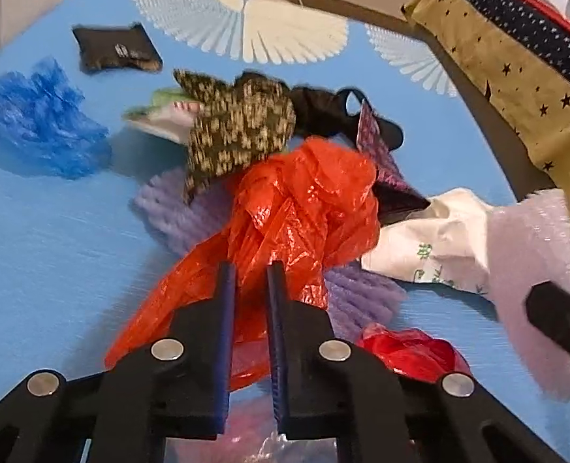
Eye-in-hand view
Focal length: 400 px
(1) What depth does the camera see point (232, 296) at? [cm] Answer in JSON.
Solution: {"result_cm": 10.7}
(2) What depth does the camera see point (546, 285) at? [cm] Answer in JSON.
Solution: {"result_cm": 12.9}
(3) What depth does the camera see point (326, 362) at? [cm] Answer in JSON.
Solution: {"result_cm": 8.1}
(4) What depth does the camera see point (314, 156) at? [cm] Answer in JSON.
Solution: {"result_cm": 16.4}
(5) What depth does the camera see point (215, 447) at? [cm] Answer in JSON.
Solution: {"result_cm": 12.6}
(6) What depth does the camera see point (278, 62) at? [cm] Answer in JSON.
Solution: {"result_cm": 36.2}
